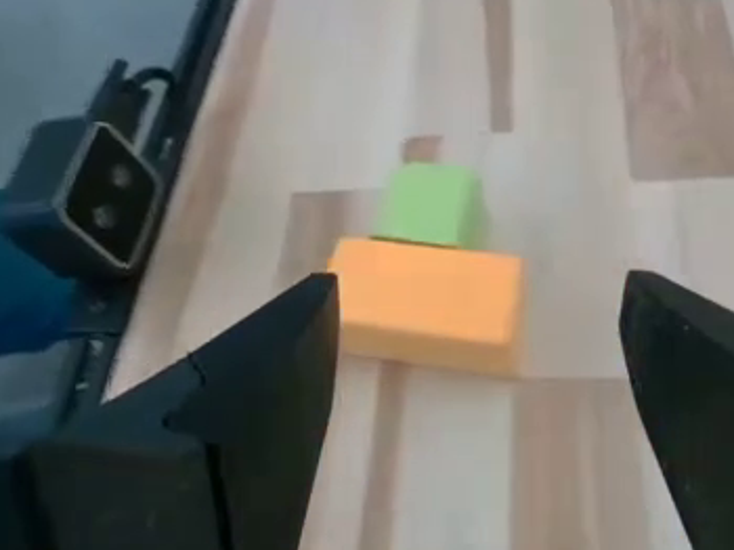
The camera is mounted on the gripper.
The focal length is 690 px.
> tool tip to the orange block located at <430, 305>, in tool frame
Report lengths in inches.
Left: 0.3 in, down: 1.9 in, forward: 3.3 in.
> What's the straight-line gap from fingertip to the green cube located at <430, 204>, in inches?
Approx. 4.6 in.
